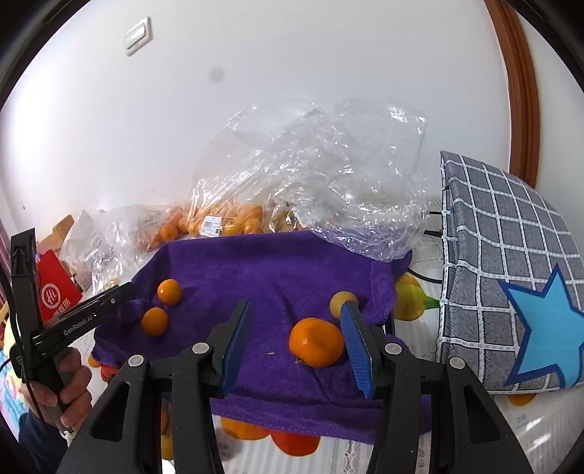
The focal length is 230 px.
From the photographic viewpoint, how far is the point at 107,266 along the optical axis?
13.06 inches

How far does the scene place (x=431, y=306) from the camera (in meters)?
0.196

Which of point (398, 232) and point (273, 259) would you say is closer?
point (398, 232)

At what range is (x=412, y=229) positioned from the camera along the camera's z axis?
217mm

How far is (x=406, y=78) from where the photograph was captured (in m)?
0.281

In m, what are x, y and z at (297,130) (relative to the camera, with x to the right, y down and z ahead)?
(0.002, -0.201, 0.344)

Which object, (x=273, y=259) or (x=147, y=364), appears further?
(x=273, y=259)

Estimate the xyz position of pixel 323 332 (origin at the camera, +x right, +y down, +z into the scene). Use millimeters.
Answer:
(20, 62, 158)

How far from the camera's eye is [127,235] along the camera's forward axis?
0.349 m

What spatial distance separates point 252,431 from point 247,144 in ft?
1.303

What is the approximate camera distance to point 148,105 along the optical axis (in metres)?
0.359

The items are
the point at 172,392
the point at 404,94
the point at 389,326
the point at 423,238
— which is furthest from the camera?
the point at 404,94

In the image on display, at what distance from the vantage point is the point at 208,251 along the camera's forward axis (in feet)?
1.041

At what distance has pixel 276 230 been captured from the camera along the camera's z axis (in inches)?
12.75

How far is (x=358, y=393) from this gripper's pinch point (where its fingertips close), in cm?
8.8

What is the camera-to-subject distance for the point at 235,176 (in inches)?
15.22

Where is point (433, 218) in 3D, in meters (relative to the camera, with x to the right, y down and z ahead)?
(0.204, -0.045, 0.290)

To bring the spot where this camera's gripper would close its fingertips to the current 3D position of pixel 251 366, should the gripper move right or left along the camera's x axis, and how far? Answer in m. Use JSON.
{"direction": "left", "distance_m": 0.041}

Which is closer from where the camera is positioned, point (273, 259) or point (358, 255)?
point (358, 255)

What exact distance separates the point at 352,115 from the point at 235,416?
0.281 m

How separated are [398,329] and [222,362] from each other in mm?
172

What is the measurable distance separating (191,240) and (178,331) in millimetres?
153

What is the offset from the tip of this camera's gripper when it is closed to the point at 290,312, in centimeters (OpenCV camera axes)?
(-0.7, 2.8, 9.2)

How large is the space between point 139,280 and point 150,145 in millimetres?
353

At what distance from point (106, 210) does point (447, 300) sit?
0.906 meters

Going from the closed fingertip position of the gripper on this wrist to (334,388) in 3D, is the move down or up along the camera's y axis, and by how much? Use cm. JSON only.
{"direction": "down", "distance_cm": 7.2}

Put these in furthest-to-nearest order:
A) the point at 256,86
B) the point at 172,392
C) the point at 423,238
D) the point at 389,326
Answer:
the point at 256,86 → the point at 423,238 → the point at 389,326 → the point at 172,392
